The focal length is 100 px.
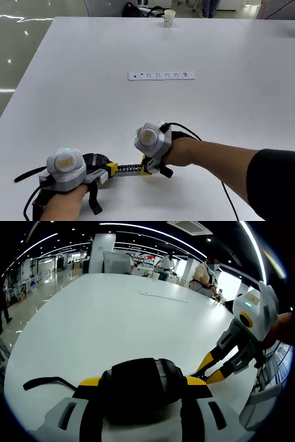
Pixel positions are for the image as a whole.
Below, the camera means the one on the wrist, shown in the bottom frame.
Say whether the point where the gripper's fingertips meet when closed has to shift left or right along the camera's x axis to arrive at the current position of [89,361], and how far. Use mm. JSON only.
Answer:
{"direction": "left", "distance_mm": 104}

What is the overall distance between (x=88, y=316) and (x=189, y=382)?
27.6 centimetres

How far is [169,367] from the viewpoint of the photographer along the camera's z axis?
3.15 inches

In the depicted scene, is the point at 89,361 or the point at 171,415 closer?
the point at 171,415

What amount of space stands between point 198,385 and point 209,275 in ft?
5.510

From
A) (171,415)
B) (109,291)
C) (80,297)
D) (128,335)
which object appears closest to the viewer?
(171,415)

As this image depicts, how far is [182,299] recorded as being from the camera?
0.585 m

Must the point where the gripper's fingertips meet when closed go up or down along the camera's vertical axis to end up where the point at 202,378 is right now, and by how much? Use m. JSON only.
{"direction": "down", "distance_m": 0.025}

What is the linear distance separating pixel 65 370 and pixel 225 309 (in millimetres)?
1823

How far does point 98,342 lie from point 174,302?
1.416ft

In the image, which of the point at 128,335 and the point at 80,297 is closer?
the point at 128,335

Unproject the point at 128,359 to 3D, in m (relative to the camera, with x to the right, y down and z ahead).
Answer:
(-0.031, 0.047, 0.175)

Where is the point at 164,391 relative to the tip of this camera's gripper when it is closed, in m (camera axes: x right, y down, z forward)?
(0.011, -0.014, -0.051)

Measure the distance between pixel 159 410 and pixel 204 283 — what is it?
1613 mm

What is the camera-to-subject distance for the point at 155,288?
618mm

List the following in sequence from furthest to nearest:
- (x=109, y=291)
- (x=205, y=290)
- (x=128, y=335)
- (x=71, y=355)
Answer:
(x=205, y=290), (x=109, y=291), (x=128, y=335), (x=71, y=355)

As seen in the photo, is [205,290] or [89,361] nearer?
[89,361]

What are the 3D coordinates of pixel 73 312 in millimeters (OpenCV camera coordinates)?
(-222, -66, 236)

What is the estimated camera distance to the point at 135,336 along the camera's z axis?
22.3 cm

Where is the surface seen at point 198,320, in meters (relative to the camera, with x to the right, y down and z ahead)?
(0.240, -0.064, 0.395)

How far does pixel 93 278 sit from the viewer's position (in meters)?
0.582

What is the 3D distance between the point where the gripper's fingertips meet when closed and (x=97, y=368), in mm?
89

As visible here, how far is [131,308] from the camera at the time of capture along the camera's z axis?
32.2 cm

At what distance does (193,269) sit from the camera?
4349 mm

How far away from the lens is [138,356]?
18.6 centimetres

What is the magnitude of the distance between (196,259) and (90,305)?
254.98 inches

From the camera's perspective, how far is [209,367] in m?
0.156
